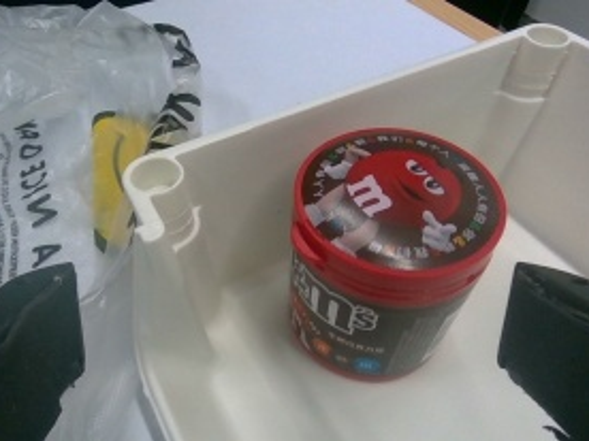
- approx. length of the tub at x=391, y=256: 91 mm
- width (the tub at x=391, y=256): 55 mm
